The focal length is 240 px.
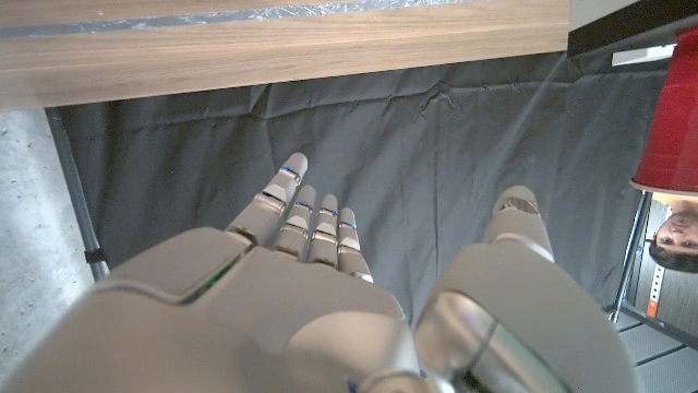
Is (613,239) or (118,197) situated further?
(613,239)

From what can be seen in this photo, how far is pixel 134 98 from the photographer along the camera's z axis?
0.438 meters

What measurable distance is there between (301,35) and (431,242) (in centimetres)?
54.2

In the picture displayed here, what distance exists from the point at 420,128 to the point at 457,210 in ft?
0.765

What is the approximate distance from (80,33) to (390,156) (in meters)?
0.493

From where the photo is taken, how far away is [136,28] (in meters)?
0.223

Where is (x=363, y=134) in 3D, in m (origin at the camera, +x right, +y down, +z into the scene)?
(0.023, -0.147, 0.550)

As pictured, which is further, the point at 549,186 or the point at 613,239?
the point at 613,239

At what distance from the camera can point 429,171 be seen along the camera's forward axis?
612mm

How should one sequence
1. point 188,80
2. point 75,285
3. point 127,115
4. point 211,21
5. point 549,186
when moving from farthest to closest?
point 549,186, point 75,285, point 127,115, point 188,80, point 211,21

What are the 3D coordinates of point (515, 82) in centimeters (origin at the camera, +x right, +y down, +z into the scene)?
(40.7, -28.5, 61.0)

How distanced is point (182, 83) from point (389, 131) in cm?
40.1

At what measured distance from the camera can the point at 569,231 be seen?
0.777m

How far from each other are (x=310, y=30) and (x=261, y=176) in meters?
0.306

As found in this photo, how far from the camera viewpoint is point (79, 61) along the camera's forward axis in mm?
267

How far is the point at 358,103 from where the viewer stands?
1.736 feet

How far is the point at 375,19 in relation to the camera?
0.911 ft

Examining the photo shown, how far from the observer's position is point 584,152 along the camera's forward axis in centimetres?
71.7

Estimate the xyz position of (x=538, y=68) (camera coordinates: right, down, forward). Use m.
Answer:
(0.470, -0.322, 0.617)

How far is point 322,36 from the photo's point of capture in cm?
30.1

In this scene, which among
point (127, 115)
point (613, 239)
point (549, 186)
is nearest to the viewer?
point (127, 115)

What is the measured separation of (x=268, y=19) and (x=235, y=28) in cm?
3.9

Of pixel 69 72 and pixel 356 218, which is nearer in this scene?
pixel 69 72
